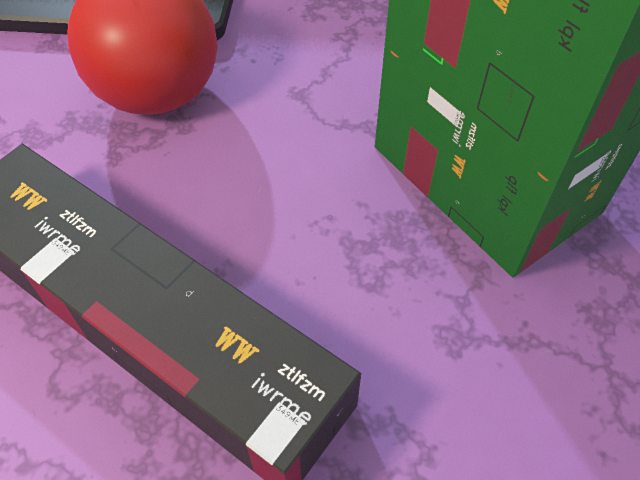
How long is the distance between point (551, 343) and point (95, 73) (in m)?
0.25

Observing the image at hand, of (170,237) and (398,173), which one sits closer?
(170,237)

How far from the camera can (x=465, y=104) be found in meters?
0.27

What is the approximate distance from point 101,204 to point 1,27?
19.2 cm

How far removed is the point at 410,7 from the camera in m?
0.27

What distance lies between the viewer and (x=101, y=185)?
0.34 m

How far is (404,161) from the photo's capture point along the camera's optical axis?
1.094 feet

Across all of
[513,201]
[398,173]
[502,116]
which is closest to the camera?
[502,116]

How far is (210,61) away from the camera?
1.127 feet

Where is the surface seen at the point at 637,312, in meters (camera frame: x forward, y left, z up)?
(0.296, -0.143, -0.033)

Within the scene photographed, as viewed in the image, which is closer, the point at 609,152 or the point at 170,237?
the point at 609,152

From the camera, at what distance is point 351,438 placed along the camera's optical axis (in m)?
0.26

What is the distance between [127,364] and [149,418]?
0.02 meters

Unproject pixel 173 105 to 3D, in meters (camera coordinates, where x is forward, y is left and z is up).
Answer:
(0.345, 0.077, 0.070)

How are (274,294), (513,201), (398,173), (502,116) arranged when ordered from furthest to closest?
(398,173)
(274,294)
(513,201)
(502,116)

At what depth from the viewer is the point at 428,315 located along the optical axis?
0.30 m

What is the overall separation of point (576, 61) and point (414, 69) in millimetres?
87

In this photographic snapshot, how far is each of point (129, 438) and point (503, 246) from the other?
0.18 m

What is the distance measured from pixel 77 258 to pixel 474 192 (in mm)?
173

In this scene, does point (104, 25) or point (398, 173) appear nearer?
point (104, 25)

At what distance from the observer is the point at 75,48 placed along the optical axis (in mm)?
324

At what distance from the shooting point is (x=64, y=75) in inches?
15.17

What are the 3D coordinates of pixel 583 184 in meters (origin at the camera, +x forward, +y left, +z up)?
(0.272, -0.109, 0.023)
